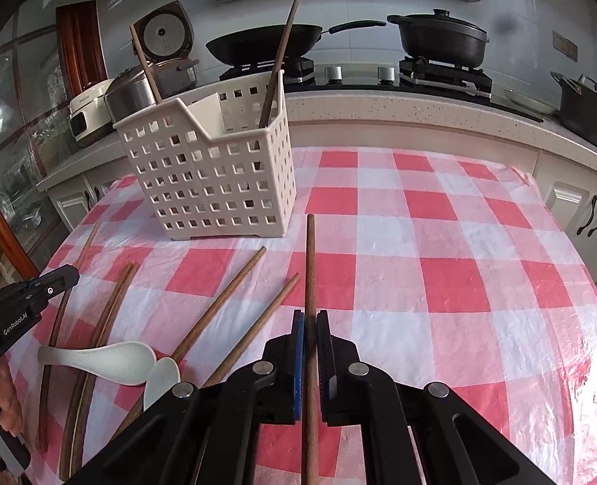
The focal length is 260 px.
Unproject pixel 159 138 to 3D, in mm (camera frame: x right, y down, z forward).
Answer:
(-120, -91, 185)

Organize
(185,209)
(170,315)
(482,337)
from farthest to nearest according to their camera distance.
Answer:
(185,209)
(170,315)
(482,337)

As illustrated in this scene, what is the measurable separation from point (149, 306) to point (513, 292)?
0.33 meters

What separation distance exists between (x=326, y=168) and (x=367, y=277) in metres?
0.20

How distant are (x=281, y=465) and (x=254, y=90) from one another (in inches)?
11.94

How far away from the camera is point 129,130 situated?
0.18 meters

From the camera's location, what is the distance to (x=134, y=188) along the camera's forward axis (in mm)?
433

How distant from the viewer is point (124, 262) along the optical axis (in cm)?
25.8

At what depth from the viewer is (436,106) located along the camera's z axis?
307 millimetres

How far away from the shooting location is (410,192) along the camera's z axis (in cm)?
28.6

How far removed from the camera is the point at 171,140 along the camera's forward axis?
185 mm

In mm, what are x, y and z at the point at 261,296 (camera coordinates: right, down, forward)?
(-29, 42, 198)

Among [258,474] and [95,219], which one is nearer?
[258,474]

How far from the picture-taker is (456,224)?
0.23 meters

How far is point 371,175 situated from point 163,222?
0.864 ft

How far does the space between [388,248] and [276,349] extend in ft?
0.54

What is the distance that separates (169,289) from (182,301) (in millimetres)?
25

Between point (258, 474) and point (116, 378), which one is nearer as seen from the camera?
point (258, 474)

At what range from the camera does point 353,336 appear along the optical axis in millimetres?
162

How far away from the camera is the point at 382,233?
236mm

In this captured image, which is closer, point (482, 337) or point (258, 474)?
point (258, 474)

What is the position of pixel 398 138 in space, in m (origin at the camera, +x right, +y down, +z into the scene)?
(0.162, -0.173, 0.371)

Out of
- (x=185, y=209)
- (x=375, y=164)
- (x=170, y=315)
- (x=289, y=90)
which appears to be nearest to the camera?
(x=170, y=315)
